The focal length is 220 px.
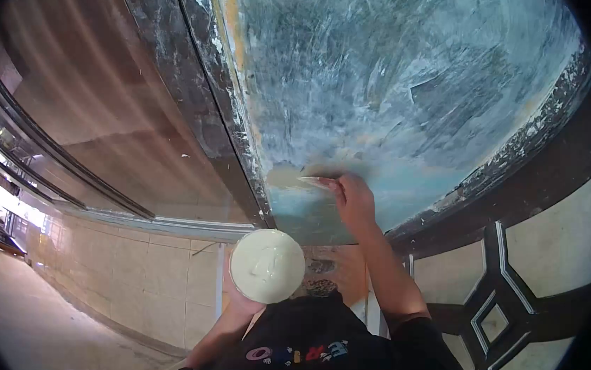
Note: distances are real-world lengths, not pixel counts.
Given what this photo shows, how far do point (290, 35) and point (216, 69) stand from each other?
0.104 metres

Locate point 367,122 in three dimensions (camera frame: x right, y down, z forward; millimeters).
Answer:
(116, -99, 322)

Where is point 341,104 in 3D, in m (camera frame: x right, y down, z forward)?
(0.066, -0.114, 0.290)

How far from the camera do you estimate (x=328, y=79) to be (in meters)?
0.250

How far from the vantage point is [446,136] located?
0.337 meters

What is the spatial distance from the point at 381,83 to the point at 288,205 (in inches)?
19.06

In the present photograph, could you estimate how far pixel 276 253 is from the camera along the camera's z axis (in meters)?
0.424

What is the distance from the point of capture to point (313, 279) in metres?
1.323

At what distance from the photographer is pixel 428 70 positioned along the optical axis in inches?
8.39

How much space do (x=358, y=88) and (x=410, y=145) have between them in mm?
187

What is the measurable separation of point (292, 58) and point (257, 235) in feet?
1.111

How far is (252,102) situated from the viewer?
289 mm

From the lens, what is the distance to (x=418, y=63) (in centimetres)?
20.8

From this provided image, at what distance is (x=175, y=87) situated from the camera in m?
0.259

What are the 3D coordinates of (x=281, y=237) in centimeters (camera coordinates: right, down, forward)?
(-2.8, 10.7, 43.2)

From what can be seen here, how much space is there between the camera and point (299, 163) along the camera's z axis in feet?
1.455

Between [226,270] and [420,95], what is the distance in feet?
1.500
